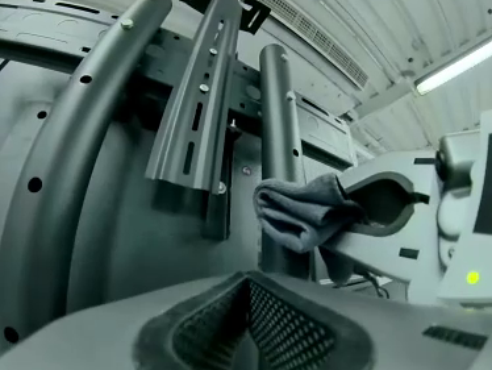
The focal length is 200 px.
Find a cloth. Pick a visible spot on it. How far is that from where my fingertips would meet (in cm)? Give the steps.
Where the fingertips would meet: at (257, 265), depth ~ 11.0 cm
Cloth: at (299, 215), depth ~ 13.1 cm
Forward = object depth - fingertip depth = 13.1 - 11.0 = 2.1 cm
Right of the fingertips ~ 3.0 cm
Down from the fingertips ~ -2.5 cm
Total distance = sqrt(forward**2 + right**2 + down**2) = sqrt(2.1**2 + 3.0**2 + (-2.5)**2) = 4.4 cm
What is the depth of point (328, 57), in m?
1.377
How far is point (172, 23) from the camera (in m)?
1.418
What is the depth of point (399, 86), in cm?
173.7
